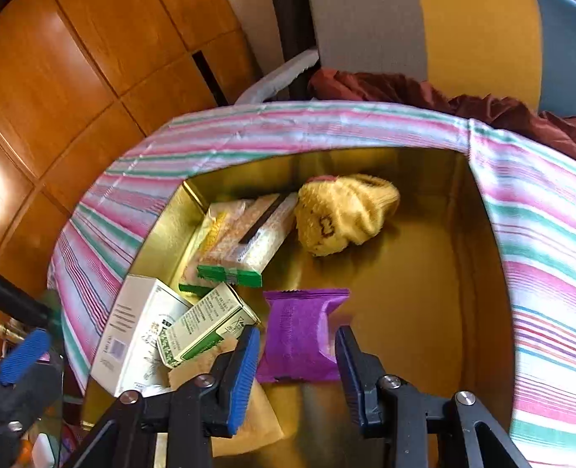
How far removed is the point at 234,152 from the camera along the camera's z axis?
362 millimetres

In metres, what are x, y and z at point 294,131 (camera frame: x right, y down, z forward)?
(0.008, -0.145, 0.342)

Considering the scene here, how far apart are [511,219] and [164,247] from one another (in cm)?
33.0

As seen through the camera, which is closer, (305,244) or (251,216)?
(305,244)

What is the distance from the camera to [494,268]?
0.350ft

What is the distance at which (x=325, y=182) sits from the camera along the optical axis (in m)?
0.181

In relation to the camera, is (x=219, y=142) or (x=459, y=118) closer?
(x=459, y=118)

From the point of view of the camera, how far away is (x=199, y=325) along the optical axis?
0.511 feet

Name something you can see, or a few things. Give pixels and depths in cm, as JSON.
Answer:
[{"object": "gold metal tray", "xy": [481, 265], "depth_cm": 12.7}, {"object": "purple snack packet", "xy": [301, 336], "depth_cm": 13.0}]

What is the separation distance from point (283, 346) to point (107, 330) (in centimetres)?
15.0

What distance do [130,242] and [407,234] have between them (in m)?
0.353

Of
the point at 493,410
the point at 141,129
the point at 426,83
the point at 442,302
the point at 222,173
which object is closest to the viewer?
the point at 493,410

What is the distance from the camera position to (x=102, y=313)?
259 millimetres

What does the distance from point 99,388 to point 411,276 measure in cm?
26.5

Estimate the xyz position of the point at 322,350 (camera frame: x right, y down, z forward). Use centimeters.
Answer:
(1.8, 6.1, 12.5)

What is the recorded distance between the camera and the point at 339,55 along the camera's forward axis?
28.18 inches

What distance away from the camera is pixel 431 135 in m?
0.254

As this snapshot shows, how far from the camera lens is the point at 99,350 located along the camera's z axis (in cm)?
15.0
